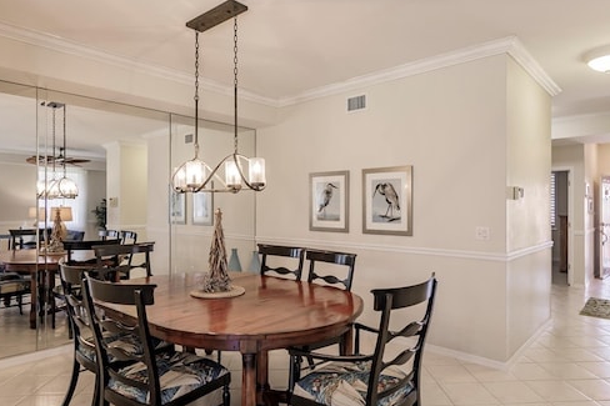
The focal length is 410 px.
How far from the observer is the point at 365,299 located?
14.0 feet

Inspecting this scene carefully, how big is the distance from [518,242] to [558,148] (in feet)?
15.0

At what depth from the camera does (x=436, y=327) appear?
3.67m

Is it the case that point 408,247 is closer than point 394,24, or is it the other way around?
point 394,24

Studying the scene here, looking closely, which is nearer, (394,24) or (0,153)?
(394,24)

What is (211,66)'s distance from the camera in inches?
155

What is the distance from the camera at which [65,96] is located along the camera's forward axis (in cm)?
378

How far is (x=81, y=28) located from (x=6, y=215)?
6.49 ft

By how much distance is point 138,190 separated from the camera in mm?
4880

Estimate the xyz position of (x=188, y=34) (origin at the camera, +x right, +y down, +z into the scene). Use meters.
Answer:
(-0.89, -1.29, 3.24)

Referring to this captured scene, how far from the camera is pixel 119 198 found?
4.77 metres

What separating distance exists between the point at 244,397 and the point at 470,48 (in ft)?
10.3

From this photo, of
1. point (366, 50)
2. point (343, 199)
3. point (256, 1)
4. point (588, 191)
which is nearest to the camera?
point (256, 1)

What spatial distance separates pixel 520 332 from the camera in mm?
3573

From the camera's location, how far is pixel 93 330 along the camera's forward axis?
2.01 m

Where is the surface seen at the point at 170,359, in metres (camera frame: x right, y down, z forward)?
(-0.75, 0.88, 2.27)

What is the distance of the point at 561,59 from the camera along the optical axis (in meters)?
3.65

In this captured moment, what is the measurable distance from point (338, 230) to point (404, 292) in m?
2.78

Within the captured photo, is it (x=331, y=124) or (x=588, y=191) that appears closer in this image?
(x=331, y=124)

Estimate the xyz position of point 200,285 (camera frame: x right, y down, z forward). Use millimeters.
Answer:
(-735, 589, 2894)

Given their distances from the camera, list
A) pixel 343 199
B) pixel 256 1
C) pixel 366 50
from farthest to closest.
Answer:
1. pixel 343 199
2. pixel 366 50
3. pixel 256 1

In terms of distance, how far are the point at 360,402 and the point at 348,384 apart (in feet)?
0.42

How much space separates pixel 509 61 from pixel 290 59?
1.86 m
